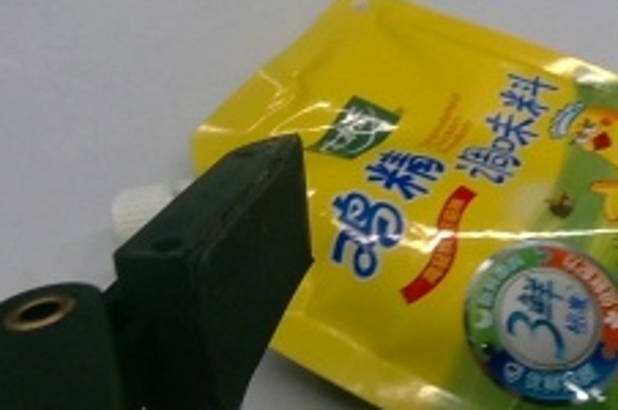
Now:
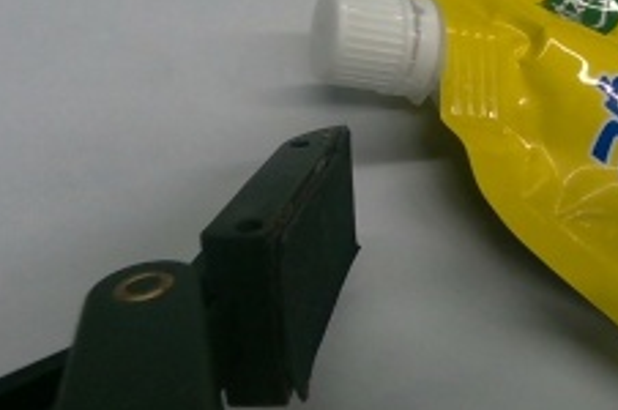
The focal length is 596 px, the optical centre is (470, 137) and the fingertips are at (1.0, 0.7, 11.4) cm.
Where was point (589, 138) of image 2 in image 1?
[328, 248]
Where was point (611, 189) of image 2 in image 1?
[343, 283]
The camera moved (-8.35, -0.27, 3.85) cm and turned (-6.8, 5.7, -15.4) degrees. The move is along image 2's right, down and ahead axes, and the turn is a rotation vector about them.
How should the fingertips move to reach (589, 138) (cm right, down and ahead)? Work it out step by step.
Same point in image 1: (328, 248)
Lens distortion: small
Without the rotation = (328, 248) rotated by (6.8, -5.7, 15.4) degrees = (251, 129)
Parallax in x = 251 - 589 = -338 px
Pixels from centre = 251 - 470 = -219 px
Depth = (focal length · move right - pixels from centre · move ahead) / parallax = (596 · (-8.35) - (-219) · 3.85) / (-338) = (-4976.6 - (-843.15)) / (-338) = -4133.45 / (-338) = 12.2 cm
Right of the camera = (x - centre x) · depth / focal length = (589 - 470) · 12.2 / 596 = 2.4 cm
Down from the camera = (y - centre y) · depth / focal length = (138 - 137) · 12.2 / 596 = 0.0 cm
Offset = (right, down, depth) - fingertips = (2.4, 0.0, 12.2) - (1.0, 0.7, 11.4) = (1.4, -0.7, 0.8) cm
Would closing now pinch that exact spot? maybe
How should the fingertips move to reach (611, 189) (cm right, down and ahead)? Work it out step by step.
Same point in image 1: (343, 283)
Lens distortion: small
Without the rotation = (343, 283) rotated by (6.8, -5.7, 15.4) degrees = (257, 167)
Parallax in x = 257 - 611 = -354 px
Pixels from centre = 257 - 470 = -213 px
Depth = (focal length · move right - pixels from centre · move ahead) / parallax = (596 · (-8.35) - (-213) · 3.85) / (-354) = (-4976.6 - (-820.05)) / (-354) = -4156.55 / (-354) = 11.7 cm
Right of the camera = (x - centre x) · depth / focal length = (611 - 470) · 11.7 / 596 = 2.8 cm
Down from the camera = (y - centre y) · depth / focal length = (189 - 137) · 11.7 / 596 = 1.0 cm
Offset = (right, down, depth) - fingertips = (2.8, 1.0, 11.7) - (1.0, 0.7, 11.4) = (1.8, 0.3, 0.3) cm
Would closing now pinch that exact spot? yes
